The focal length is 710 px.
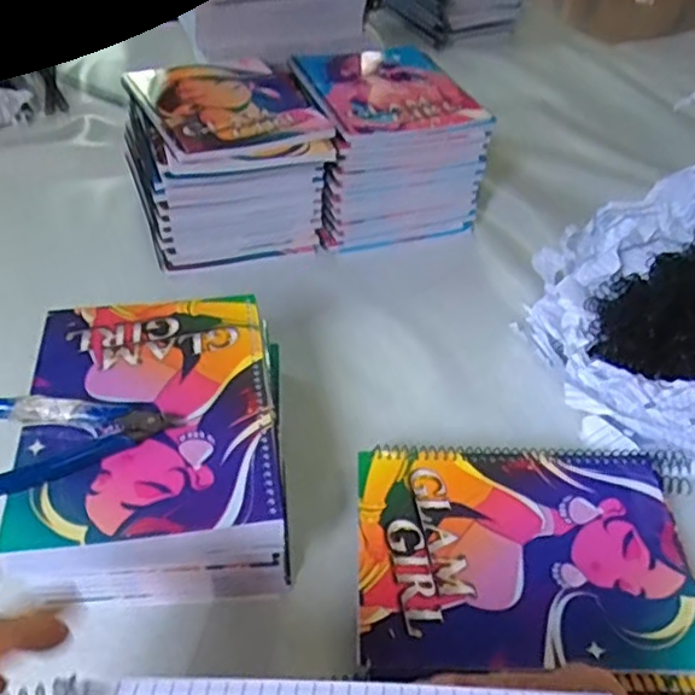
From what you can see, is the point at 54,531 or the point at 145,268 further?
the point at 145,268

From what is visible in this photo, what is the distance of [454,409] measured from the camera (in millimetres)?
558

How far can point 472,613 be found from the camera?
40.0 cm

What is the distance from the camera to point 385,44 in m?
1.192

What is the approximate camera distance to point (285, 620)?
16.73 inches

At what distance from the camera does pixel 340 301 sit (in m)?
0.660

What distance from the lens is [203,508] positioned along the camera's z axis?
38.5 centimetres

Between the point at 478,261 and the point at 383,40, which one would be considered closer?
the point at 478,261

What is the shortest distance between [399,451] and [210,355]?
143 mm

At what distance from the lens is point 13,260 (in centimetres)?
67.9

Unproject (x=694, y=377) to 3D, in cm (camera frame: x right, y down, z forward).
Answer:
(23.7, 2.0, 48.6)

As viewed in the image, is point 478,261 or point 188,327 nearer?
point 188,327

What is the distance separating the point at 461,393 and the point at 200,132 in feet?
1.083

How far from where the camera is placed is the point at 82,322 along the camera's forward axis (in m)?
0.494

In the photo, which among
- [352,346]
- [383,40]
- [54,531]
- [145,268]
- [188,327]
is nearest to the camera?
[54,531]

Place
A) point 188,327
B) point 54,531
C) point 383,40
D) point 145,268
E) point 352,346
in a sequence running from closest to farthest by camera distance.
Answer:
point 54,531 → point 188,327 → point 352,346 → point 145,268 → point 383,40

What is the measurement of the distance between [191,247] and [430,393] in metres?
0.268

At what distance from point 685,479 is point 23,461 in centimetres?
42.9

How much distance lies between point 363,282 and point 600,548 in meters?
0.341

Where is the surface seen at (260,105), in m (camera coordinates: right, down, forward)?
(-0.085, -0.235, 0.692)

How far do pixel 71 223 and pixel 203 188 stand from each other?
0.180 metres

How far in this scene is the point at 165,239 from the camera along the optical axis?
662 millimetres

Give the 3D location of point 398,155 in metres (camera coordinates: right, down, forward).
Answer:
(0.048, -0.181, 0.670)
